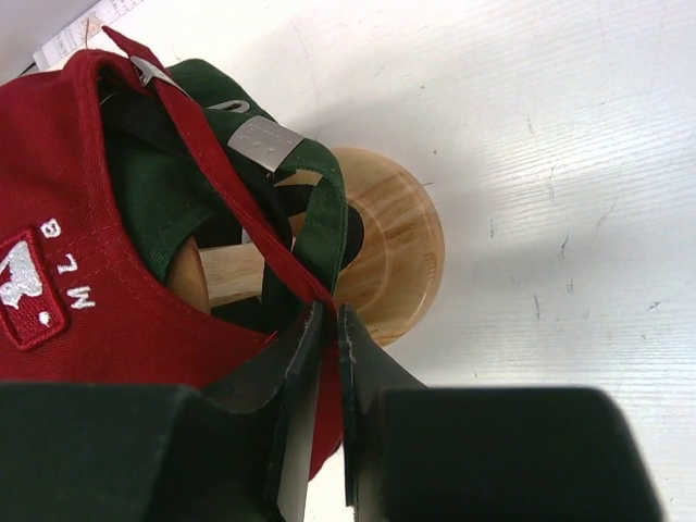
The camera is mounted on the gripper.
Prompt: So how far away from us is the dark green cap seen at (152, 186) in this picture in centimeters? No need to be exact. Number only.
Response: 14

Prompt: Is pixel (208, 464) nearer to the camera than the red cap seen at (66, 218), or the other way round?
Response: pixel (208, 464)

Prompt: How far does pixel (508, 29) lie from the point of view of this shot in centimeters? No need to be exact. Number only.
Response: 26

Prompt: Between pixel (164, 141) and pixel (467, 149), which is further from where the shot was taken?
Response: pixel (467, 149)

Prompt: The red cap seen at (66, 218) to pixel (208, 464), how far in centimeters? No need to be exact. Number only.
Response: 12

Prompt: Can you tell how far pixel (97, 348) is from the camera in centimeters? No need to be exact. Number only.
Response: 13

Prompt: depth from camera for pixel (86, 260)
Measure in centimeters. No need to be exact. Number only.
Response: 13

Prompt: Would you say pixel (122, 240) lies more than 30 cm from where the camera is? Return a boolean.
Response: False

